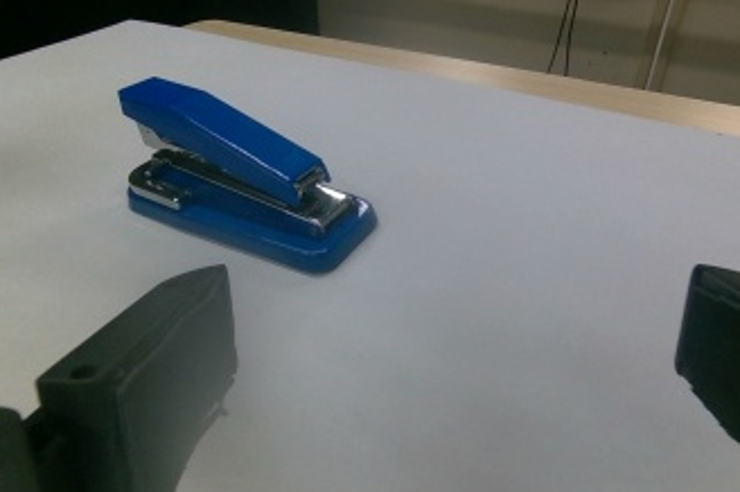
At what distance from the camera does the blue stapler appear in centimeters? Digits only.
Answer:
23.2
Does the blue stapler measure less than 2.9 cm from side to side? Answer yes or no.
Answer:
no
